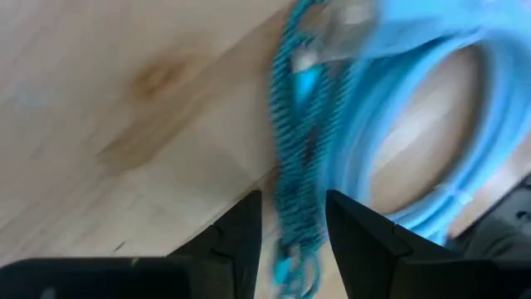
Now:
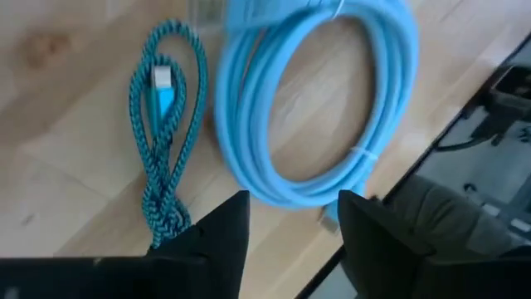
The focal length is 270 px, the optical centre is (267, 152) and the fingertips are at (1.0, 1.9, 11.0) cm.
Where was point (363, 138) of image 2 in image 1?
[456, 173]
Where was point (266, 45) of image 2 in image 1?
[380, 76]
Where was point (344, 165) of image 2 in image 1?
[427, 205]
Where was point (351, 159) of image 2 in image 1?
[437, 202]
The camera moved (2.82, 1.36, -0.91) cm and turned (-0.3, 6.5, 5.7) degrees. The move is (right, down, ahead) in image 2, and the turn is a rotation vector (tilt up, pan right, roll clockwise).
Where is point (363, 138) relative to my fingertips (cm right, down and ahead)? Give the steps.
Same point in image 1: (456, 173)
Lens distortion: small
With the camera's turn undone = (456, 173) rotated by (0.3, -6.5, -5.7) degrees = (415, 154)
Disparity in x = 415 - 363 = 52 px
Pixels from centre = 415 - 267 = 148 px
Depth = (focal length · move right - pixels from centre · move ahead) / disparity = (270 · 2.82 - 148 · (-0.91)) / 52 = (761.4 - (-134.68)) / 52 = 896.08 / 52 = 17.2 cm
Right of the camera = (x - centre x) · depth / focal length = (363 - 267) · 17.2 / 270 = 6.1 cm
Down from the camera = (y - centre y) · depth / focal length = (138 - 152) · 17.2 / 270 = -0.9 cm
From the fingertips = (right, down, depth) - fingertips = (6.1, -0.9, 17.2) - (1.0, 1.9, 11.0) = (5.1, -2.8, 6.2) cm
Would closing now pinch that exact spot? no
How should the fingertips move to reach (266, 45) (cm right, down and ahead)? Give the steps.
Same point in image 1: (380, 76)
Lens distortion: small
With the camera's turn undone = (380, 76) rotated by (0.3, -6.5, -5.7) degrees = (338, 68)
Disparity in x = 338 - 266 = 72 px
Pixels from centre = 338 - 267 = 71 px
Depth = (focal length · move right - pixels from centre · move ahead) / disparity = (270 · 2.82 - 71 · (-0.91)) / 72 = (761.4 - (-64.61)) / 72 = 826.01 / 72 = 11.5 cm
Right of the camera = (x - centre x) · depth / focal length = (266 - 267) · 11.5 / 270 = 0.0 cm
Down from the camera = (y - centre y) · depth / focal length = (45 - 152) · 11.5 / 270 = -4.6 cm
From the fingertips = (right, down, depth) - fingertips = (0.0, -4.6, 11.5) - (1.0, 1.9, 11.0) = (-1.0, -6.5, 0.5) cm
Would closing now pinch that exact spot? no
